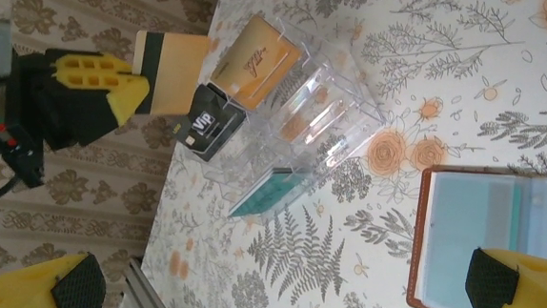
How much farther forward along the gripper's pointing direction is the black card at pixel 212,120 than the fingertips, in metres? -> 0.306 metres more.
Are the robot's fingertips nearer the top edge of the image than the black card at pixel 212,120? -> No.
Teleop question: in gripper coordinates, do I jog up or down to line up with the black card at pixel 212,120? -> You'd move down.
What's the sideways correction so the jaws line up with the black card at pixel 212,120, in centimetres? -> Best guess: 7.5 centimetres to the left.
